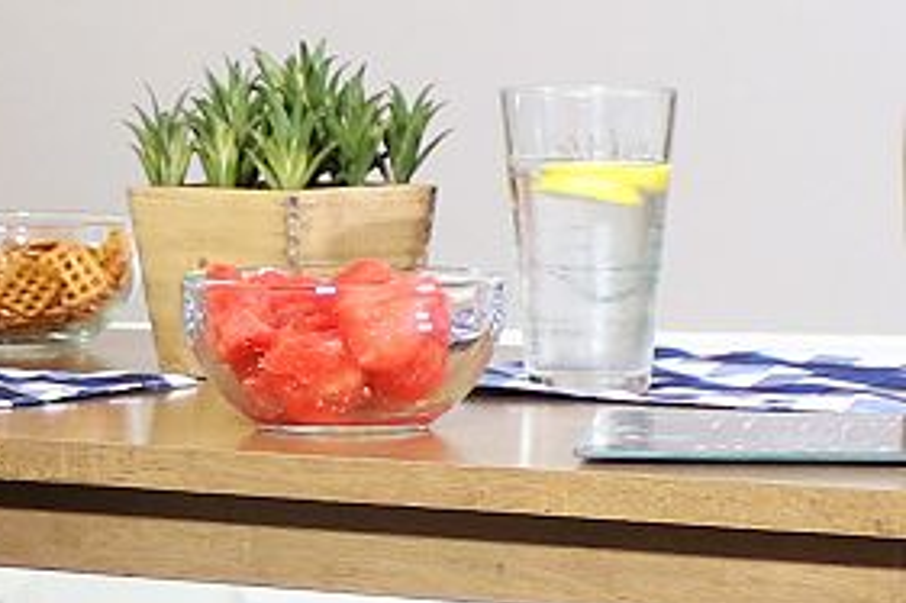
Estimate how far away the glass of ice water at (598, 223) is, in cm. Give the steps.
Edge pixels: (586, 85), (586, 396)
Real size ≈ 15.8 cm
Apparent size = 396 - 85 = 311 px
Focal length ≈ 8690 px
Depth = focal length × real size / apparent size = 8690 × 15.8 / 311 = 441.5 cm
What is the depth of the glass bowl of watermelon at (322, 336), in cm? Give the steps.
Edge pixels: (184, 334), (496, 334)
Real size ≈ 15.4 cm
Apparent size = 496 - 184 = 312 px
Depth = focal length × real size / apparent size = 8690 × 15.4 / 312 = 428.9 cm
